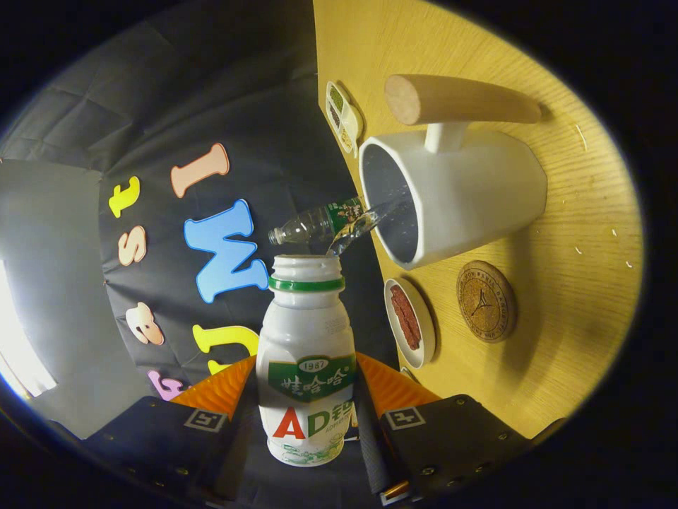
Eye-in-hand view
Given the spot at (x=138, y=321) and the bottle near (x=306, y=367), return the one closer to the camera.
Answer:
bottle near (x=306, y=367)
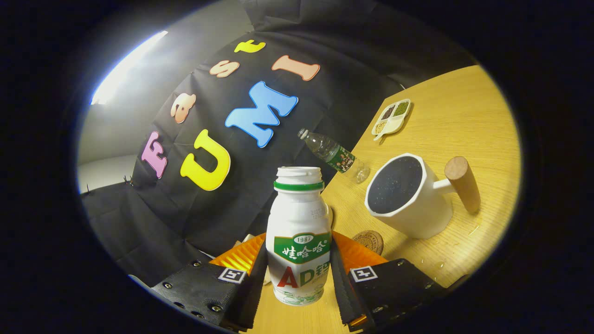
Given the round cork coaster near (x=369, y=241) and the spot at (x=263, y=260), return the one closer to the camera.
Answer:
spot at (x=263, y=260)
